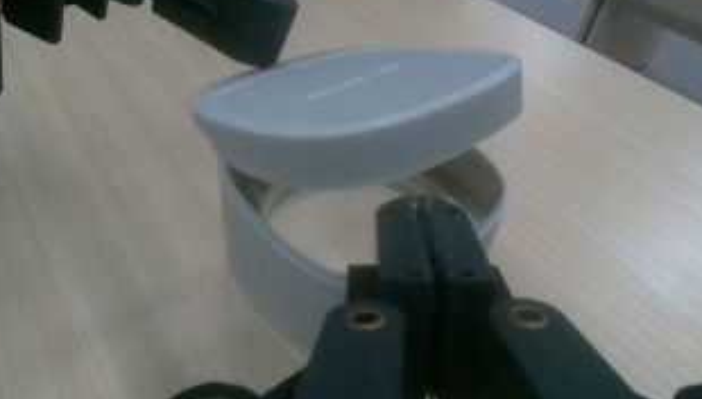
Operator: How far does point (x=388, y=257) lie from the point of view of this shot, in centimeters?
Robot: 8.3 centimeters
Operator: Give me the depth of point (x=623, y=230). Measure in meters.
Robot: 0.289 meters
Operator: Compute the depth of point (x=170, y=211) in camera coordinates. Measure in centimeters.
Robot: 26.7 centimeters
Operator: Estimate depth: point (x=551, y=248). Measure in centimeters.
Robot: 27.2 centimeters
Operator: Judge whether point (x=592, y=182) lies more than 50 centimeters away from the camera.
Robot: no
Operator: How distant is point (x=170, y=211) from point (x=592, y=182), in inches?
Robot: 10.4 inches
